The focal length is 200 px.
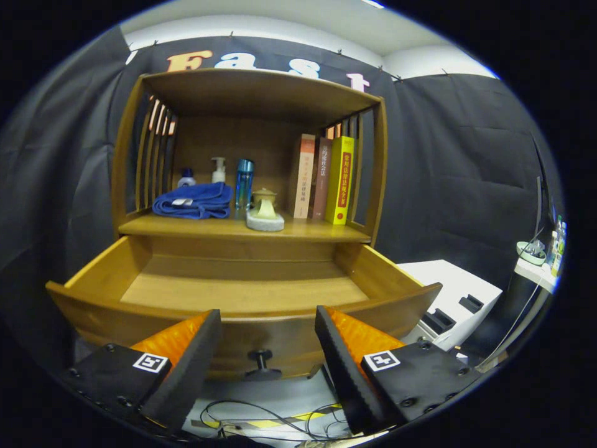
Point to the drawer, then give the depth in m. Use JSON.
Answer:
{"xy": [242, 314], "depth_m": 0.167}

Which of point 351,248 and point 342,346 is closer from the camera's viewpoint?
point 342,346

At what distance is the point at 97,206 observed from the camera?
24.40 inches

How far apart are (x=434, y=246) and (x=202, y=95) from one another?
1.609 metres

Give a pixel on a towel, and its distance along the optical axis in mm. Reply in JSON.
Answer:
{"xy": [194, 201], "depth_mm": 435}

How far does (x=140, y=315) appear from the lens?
129 millimetres

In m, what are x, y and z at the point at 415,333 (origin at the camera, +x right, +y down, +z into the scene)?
(0.250, 0.243, 0.300)

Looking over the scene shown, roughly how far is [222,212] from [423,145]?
4.264 ft

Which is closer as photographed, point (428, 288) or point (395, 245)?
point (428, 288)

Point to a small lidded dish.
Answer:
[265,196]

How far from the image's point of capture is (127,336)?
0.423 feet

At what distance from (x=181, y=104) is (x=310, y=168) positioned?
45.8 centimetres

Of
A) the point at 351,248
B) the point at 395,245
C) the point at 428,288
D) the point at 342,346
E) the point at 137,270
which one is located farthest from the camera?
the point at 395,245

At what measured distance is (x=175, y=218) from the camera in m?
0.413

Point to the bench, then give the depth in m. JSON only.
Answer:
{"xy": [212, 227], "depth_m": 0.377}

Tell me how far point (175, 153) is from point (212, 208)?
14.40 inches

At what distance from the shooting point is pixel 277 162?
706mm

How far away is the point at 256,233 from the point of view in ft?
1.219

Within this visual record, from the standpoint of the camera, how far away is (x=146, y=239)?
38.1cm

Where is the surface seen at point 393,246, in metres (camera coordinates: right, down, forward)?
(0.601, 0.148, 1.168)

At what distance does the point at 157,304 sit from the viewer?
267 mm

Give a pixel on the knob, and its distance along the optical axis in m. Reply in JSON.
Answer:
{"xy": [259, 359], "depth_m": 0.166}
